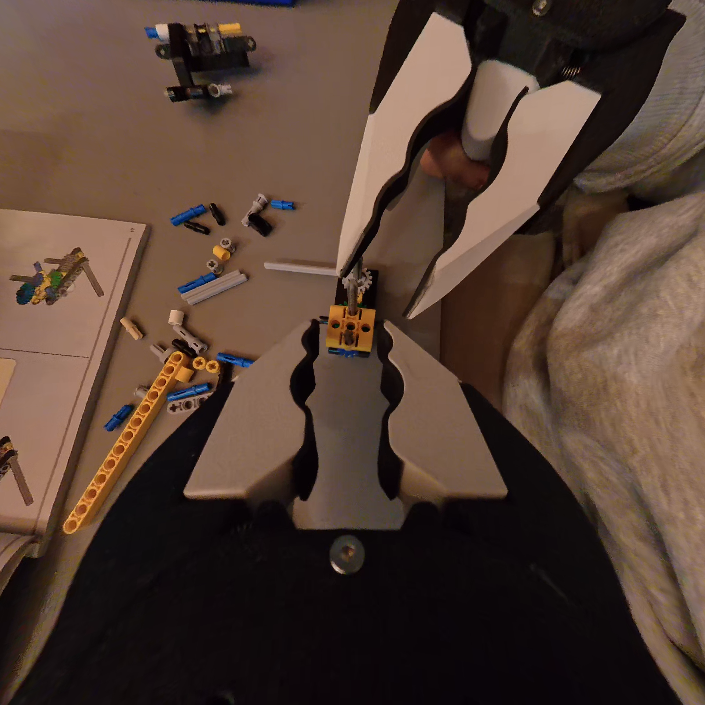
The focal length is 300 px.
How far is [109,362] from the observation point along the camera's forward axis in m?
0.180

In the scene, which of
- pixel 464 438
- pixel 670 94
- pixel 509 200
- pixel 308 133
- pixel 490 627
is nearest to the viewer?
pixel 490 627

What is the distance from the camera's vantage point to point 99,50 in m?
0.243

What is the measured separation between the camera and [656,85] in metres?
0.157

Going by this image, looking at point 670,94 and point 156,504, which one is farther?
point 670,94

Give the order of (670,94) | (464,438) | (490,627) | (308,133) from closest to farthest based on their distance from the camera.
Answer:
1. (490,627)
2. (464,438)
3. (670,94)
4. (308,133)

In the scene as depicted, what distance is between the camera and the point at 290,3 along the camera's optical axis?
0.257m

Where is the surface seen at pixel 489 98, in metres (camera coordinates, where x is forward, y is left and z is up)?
(0.132, -0.061, 0.113)

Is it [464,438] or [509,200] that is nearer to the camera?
[464,438]

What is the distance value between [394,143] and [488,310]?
0.131m

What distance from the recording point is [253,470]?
6.8 cm

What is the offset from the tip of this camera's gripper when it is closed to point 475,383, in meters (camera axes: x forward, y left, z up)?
(0.039, -0.080, -0.034)

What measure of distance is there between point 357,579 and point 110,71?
0.378 meters

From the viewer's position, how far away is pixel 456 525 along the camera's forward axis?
0.064m

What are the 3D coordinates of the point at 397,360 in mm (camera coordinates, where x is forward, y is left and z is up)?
(105, -16, -3)

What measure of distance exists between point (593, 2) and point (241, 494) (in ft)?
0.613

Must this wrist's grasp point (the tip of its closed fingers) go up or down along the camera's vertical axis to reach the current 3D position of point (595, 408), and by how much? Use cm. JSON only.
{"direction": "down", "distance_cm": 3.7}

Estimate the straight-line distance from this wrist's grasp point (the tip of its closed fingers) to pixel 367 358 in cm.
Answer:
3.6

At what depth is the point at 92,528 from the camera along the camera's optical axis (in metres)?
0.158

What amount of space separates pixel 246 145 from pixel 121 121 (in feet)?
0.325

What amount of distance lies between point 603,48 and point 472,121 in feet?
0.158

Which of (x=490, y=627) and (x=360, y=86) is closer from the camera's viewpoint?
(x=490, y=627)

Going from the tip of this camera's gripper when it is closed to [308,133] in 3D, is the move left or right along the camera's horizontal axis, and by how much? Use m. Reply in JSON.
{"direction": "left", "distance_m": 0.033}

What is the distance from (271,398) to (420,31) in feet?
0.481

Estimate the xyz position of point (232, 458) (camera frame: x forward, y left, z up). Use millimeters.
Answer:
(71, 29, -25)

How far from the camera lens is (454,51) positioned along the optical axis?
0.365 feet

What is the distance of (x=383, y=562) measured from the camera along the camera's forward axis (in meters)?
0.049
